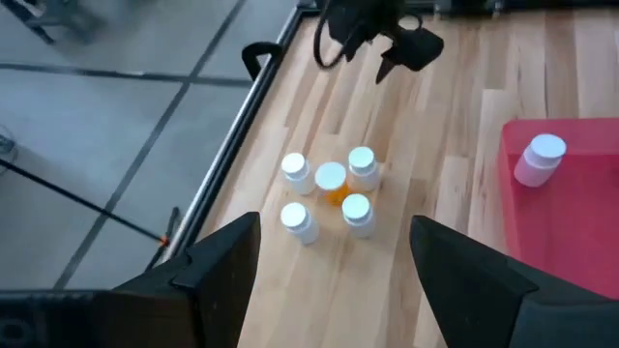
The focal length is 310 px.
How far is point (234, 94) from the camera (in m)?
2.05
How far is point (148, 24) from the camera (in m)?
2.82
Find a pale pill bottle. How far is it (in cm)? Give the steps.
Position in the image: (545, 151)
Opposite edges: (525, 184), (554, 135)
Apparent size = sqrt((554 - 525)**2 + (184 - 135)**2) = 57 px
Real size ~ 7.4 cm
Depth = focal length * real size / apparent size = 310 * 7.4 / 57 = 40.2 cm
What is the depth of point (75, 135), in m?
2.21
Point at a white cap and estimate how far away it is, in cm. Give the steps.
Position in the image: (330, 177)
Opposite edges: (314, 176), (345, 176)
Apparent size = 345 - 314 = 31 px
Real size ~ 4.5 cm
Depth = focal length * real size / apparent size = 310 * 4.5 / 31 = 45.0 cm
